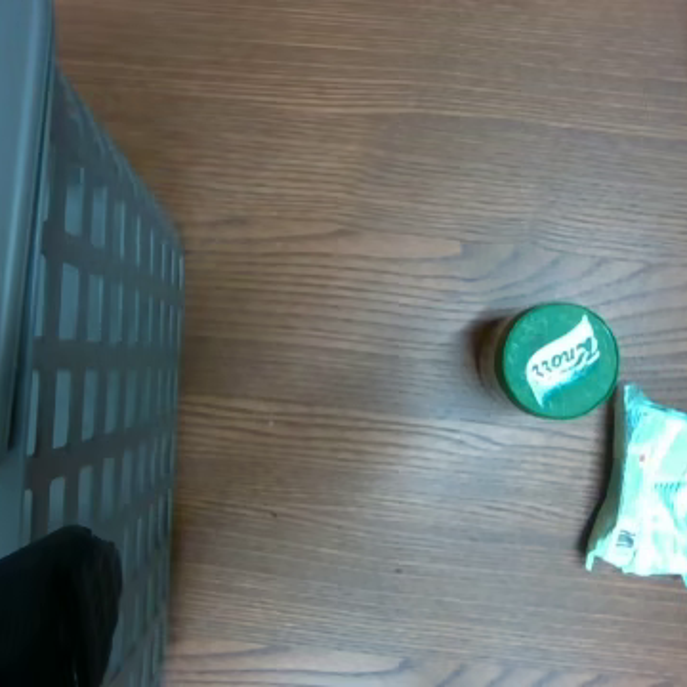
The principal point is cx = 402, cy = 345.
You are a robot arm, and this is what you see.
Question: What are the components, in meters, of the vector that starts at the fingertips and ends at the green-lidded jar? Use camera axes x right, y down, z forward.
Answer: 0.081, -0.025, 0.240

